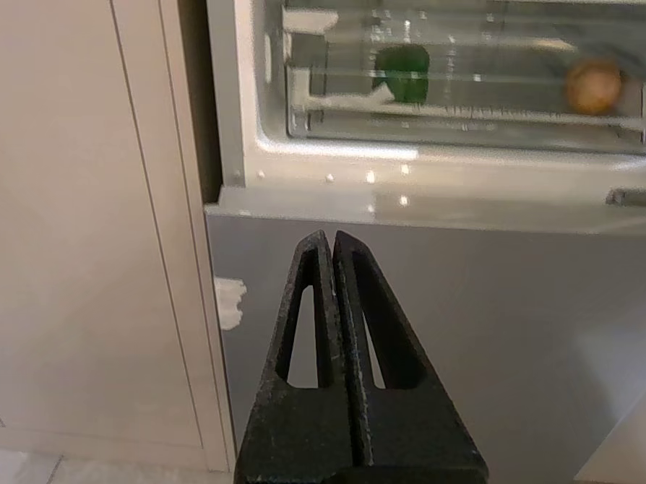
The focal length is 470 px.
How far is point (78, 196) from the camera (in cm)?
64.3
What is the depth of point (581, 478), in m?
1.052
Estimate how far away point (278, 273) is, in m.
0.592
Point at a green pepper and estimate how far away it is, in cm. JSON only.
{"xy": [403, 60], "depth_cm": 55.9}
